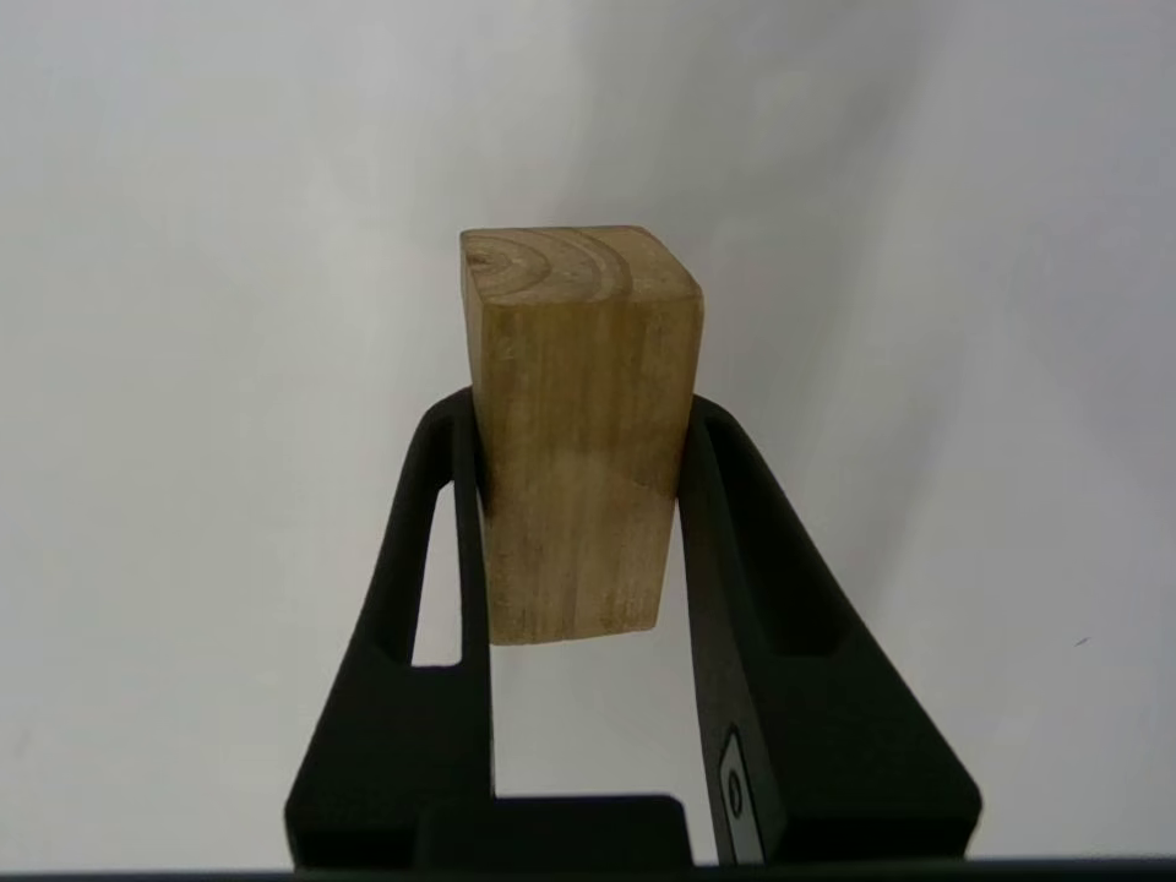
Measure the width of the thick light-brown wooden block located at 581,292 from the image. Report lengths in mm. ~28 millimetres
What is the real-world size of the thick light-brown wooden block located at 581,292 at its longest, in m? ~0.062 metres
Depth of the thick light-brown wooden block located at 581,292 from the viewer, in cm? ~9.9 centimetres
